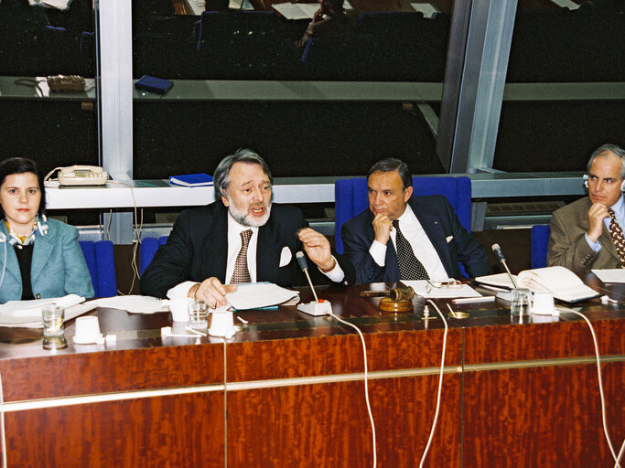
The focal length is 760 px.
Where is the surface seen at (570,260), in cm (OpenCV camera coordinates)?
(106, 11, 313)

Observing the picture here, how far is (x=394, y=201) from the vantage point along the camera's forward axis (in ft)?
10.6

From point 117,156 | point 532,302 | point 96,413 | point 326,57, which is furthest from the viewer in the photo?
point 326,57

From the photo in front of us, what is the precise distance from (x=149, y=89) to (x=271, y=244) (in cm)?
175

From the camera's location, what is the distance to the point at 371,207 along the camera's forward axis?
3.26m

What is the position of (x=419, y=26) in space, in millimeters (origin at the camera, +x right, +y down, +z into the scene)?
(680, -1316, 4828)

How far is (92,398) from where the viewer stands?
72.2 inches

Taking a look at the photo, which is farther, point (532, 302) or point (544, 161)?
point (544, 161)

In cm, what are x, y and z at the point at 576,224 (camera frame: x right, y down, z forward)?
(113, -4, 326)

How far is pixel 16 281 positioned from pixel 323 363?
141cm

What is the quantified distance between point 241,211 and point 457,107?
7.68 ft

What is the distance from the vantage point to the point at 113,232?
415 cm

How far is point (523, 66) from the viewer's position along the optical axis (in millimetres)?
4895

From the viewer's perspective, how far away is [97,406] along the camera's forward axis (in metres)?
1.83

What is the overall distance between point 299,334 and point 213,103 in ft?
9.80

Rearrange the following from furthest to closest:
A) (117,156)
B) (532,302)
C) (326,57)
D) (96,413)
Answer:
(326,57) → (117,156) → (532,302) → (96,413)

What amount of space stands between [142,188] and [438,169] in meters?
2.11

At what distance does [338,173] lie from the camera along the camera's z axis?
16.4 ft

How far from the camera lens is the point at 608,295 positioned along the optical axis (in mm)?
2479

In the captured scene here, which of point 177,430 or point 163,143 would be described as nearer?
point 177,430

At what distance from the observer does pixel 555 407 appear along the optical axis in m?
2.15

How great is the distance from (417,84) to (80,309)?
3.22 meters

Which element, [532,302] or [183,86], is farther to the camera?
[183,86]
